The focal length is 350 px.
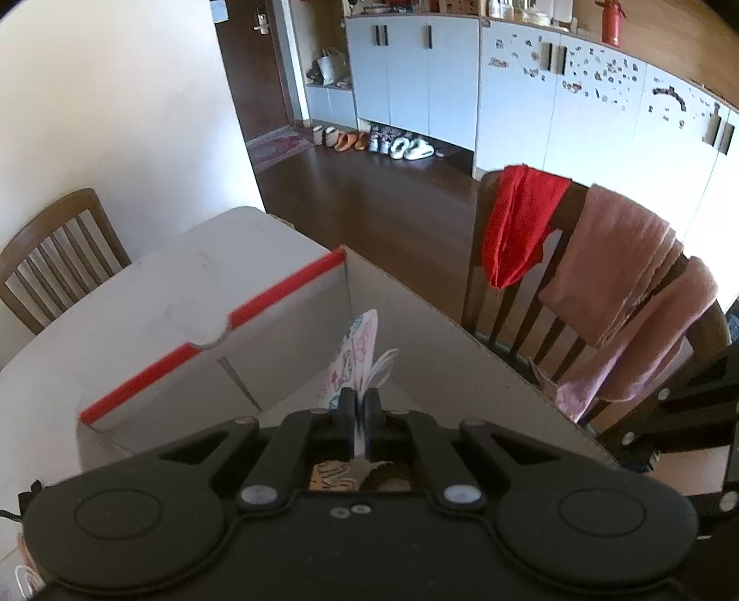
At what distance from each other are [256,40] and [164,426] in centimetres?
307.5

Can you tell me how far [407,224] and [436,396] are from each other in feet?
5.007

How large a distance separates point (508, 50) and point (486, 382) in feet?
5.775

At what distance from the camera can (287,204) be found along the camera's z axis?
6.229 ft

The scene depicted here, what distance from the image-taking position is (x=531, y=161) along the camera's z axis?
4.999ft

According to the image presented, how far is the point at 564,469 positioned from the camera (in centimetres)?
6.4

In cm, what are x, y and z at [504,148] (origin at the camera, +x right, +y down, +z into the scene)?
(75.7, -90.3, 160.2)

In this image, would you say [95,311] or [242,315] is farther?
[95,311]

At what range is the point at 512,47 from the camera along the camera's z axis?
45.38 inches

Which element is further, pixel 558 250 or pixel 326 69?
pixel 326 69

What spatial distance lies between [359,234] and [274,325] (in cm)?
147.1

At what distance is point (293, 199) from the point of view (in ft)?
6.336

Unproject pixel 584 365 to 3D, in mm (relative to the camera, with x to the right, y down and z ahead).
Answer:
(363, 83, 482)

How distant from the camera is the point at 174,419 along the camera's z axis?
203 mm

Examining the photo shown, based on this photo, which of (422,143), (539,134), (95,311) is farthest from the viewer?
(422,143)

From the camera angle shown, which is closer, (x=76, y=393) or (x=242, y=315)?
(x=242, y=315)

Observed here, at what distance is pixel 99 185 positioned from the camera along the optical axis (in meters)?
0.802

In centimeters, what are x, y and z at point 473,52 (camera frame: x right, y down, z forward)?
(55.6, -134.0, 131.7)

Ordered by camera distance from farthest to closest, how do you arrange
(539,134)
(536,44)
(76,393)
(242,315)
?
(539,134)
(536,44)
(76,393)
(242,315)

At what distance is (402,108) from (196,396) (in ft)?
7.396

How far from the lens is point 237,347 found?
0.207 m

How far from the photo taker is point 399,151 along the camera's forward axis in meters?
2.120

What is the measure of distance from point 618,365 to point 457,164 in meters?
1.905
